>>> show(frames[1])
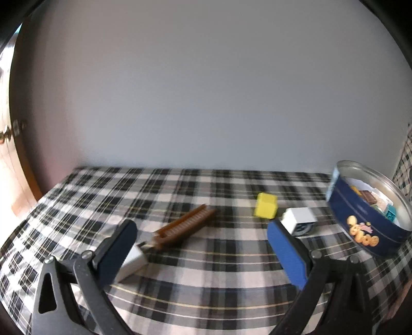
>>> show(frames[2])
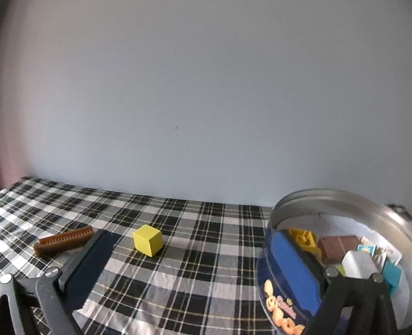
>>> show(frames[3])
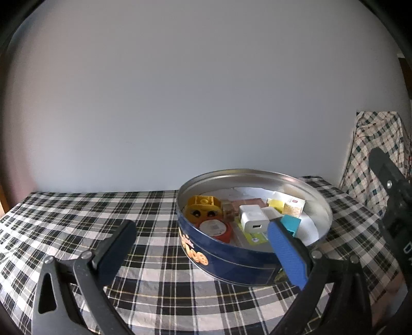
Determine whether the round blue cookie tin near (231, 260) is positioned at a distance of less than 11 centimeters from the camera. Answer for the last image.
no

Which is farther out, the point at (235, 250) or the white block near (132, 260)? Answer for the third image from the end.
the point at (235, 250)

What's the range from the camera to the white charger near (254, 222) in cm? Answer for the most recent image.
approximately 19.8 centimeters

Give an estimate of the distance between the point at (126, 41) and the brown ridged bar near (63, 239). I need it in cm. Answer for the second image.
approximately 35.5 centimeters

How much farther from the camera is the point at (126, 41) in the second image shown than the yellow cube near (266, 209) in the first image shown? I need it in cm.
6.9 centimeters

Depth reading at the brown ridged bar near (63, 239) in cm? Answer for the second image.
approximately 19.7 centimeters

